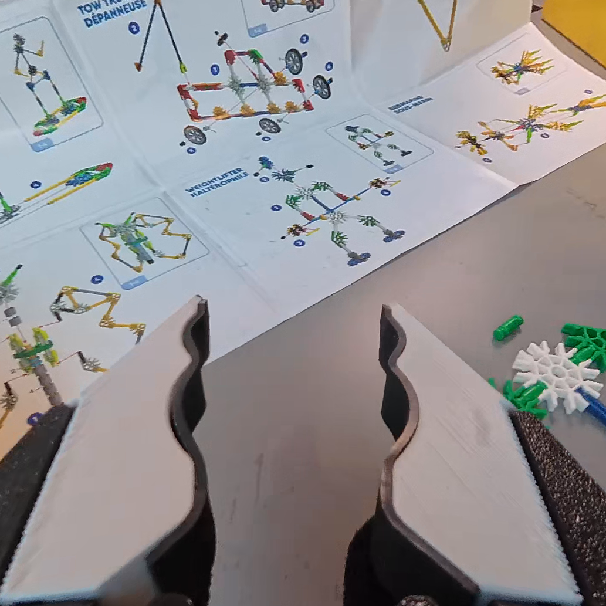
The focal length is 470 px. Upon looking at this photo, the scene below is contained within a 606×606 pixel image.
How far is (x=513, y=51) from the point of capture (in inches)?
17.71

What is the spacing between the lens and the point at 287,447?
0.199 meters

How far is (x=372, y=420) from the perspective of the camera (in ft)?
0.682

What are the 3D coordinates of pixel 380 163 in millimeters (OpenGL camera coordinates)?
(56, 96, -352)

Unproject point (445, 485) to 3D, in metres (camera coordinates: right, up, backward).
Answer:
(0.023, -0.030, -0.074)

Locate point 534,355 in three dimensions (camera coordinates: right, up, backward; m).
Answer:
(0.113, -0.028, -0.228)

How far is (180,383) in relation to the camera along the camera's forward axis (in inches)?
3.87

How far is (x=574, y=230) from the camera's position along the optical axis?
0.977 ft

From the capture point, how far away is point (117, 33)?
1.063 feet

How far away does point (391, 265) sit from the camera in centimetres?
27.9

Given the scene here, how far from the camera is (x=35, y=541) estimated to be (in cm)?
6.4

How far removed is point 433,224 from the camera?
30.5cm
